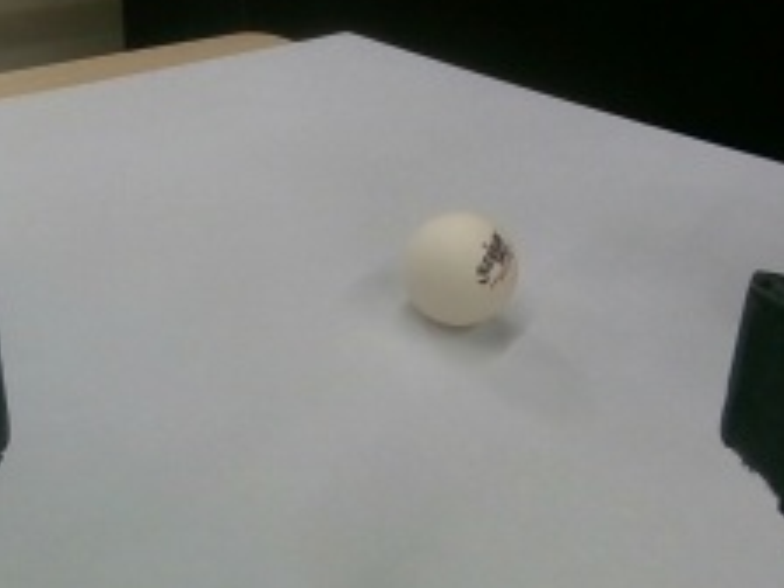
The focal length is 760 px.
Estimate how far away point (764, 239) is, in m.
0.357
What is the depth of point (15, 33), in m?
1.607
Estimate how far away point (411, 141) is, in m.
0.426
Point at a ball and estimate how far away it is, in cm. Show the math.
Location: (460, 267)
Edge pixels: (460, 211), (460, 327)
Size in the image = 327 - 211 = 116 px
Actual size: about 3.9 cm
Depth = focal length * actual size / size in the image = 760 * 3.9 / 116 = 25.6 cm
